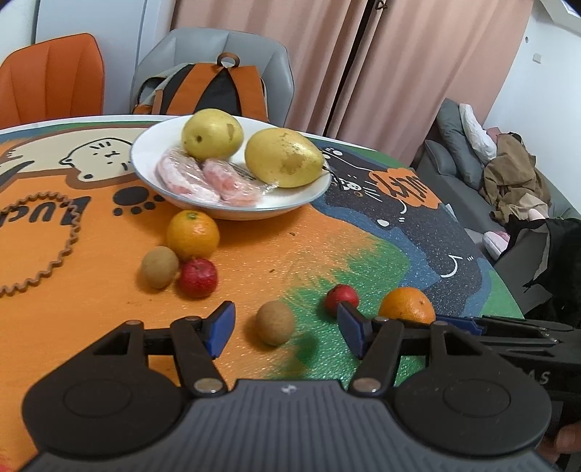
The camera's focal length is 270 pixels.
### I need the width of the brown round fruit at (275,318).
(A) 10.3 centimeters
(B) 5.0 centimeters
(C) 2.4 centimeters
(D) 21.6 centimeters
C

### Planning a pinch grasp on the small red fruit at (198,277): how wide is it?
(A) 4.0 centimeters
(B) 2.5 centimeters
B

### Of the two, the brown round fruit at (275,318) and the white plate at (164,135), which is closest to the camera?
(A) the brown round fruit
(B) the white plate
A

